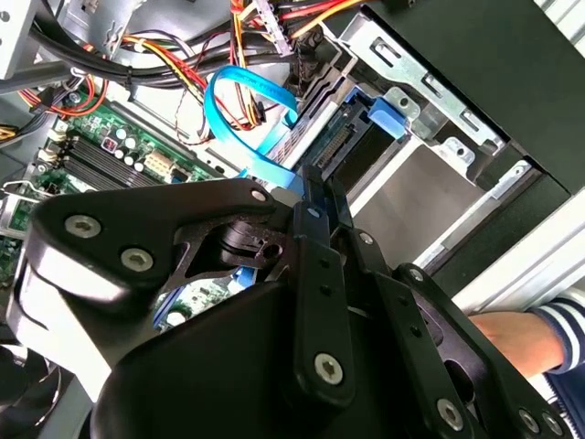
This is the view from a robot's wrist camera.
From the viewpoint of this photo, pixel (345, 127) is 0.16m away.
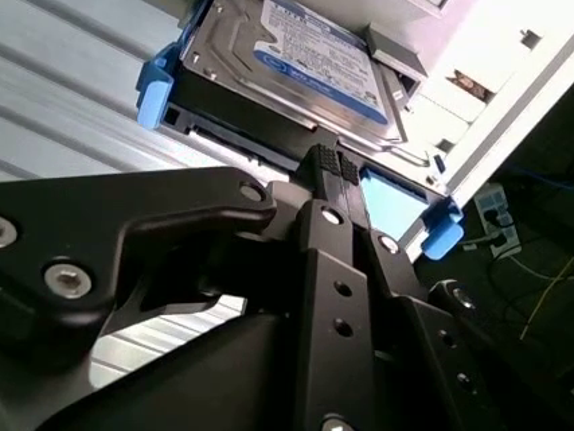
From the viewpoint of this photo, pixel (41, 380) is 0.07m away.
